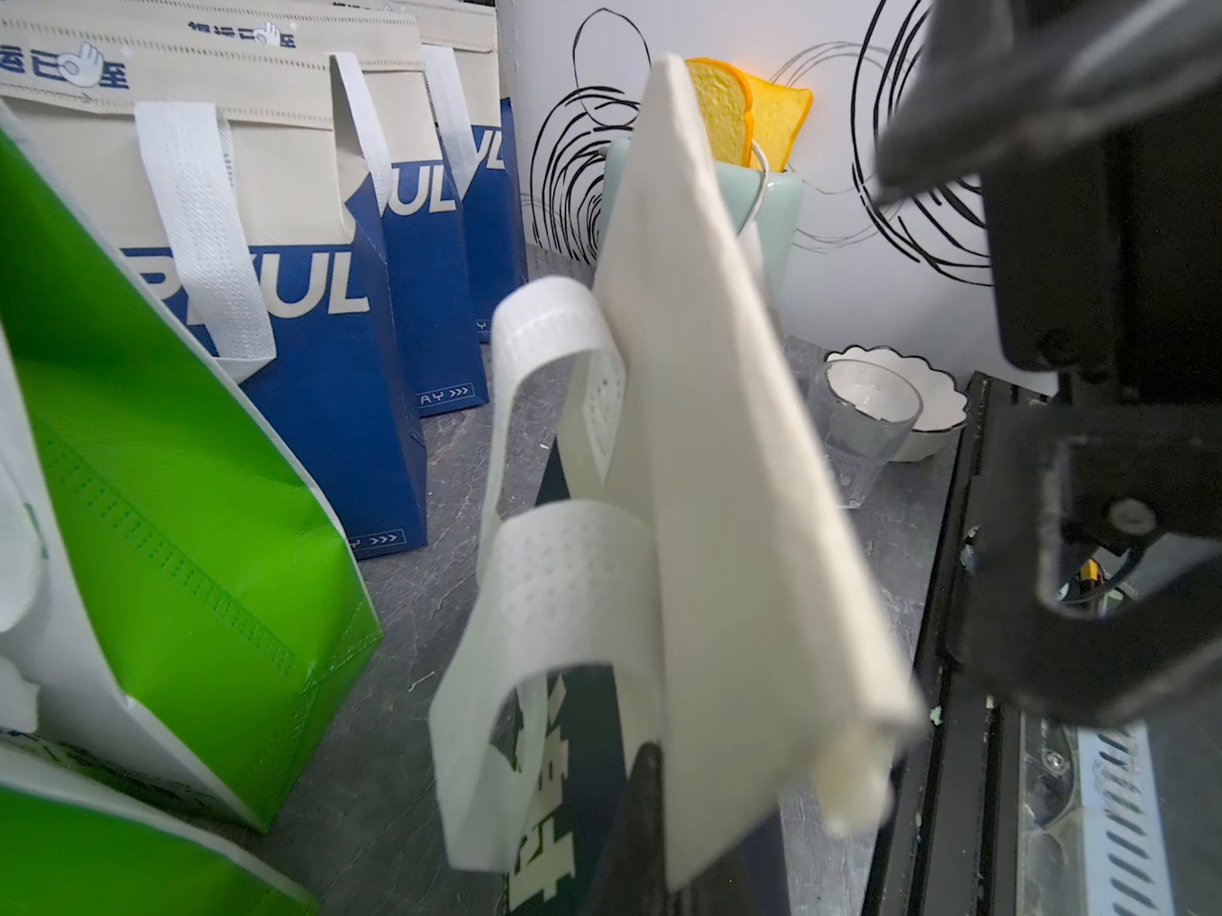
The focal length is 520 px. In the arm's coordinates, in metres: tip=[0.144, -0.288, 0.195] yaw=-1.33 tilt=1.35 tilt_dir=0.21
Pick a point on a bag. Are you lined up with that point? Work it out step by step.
Bag: at (194, 637)
Where the gripper would land if it went straight down: (668, 763)
Error right in the picture: about -0.159 m
Error up in the picture: about 0.065 m
Picture right, in the arm's axes = (cos(yaw), sin(yaw)) = (cos(-1.33), sin(-1.33)) = (0.238, -0.971)
Picture up, in the arm's axes = (-sin(yaw), cos(yaw)) = (0.971, 0.238)
Move = error right * picture right + error up * picture up = -0.159 * (0.238, -0.971) + 0.065 * (0.971, 0.238) = (0.025, 0.170) m
Target = tip + move = (0.144, -0.288) + (0.025, 0.170) = (0.169, -0.118) m
Distance to move = sqrt(0.025^2 + 0.170^2) = 0.172 m
Lined up (within 0.02 m)? 0.172 >= 0.02, so no
